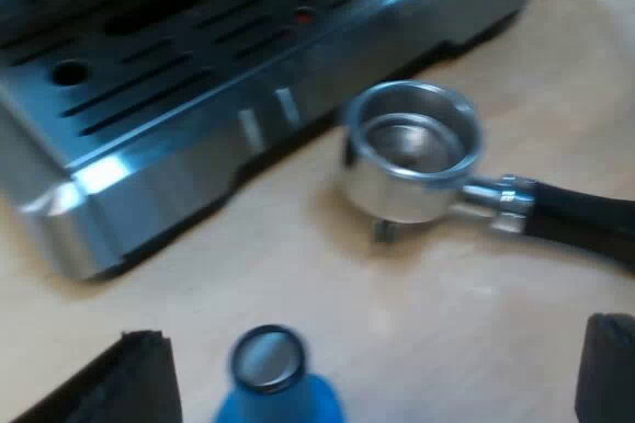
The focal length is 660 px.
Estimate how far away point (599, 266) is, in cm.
32.1
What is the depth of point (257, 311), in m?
0.298
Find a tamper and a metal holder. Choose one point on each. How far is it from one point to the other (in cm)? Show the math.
Tamper: pixel (274, 399), depth ~ 20.3 cm
Metal holder: pixel (415, 152), depth ~ 30.2 cm
Offset in the image plane ~ 10.0 cm
Depth offset = 30.2 - 20.3 = 9.9 cm
Total distance = sqrt(offset in the image plane**2 + depth offset**2) = sqrt(10.0**2 + 9.9**2) = 14.1 cm
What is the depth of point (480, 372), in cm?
28.4
